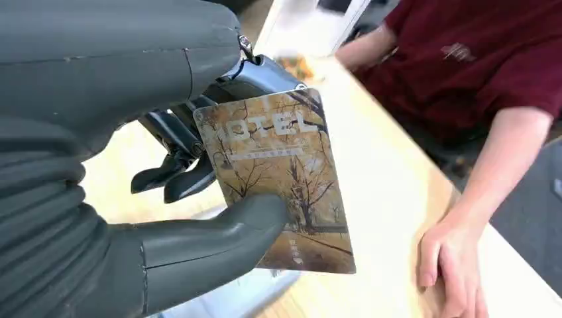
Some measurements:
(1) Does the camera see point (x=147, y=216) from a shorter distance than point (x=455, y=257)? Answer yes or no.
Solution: yes
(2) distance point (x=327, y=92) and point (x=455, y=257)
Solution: My estimate is 0.315 metres.
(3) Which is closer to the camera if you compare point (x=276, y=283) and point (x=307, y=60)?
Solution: Point (x=276, y=283) is nearer.
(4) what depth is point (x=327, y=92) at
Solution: Roughly 0.500 metres.
